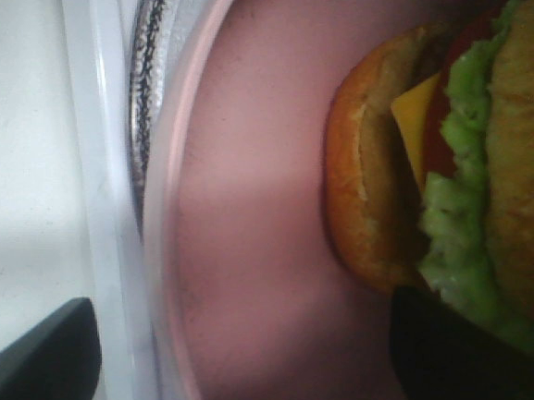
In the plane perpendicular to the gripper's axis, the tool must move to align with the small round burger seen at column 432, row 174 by 5 centimeters to the right and 4 centimeters up.
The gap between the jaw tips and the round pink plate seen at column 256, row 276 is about 3 centimeters.
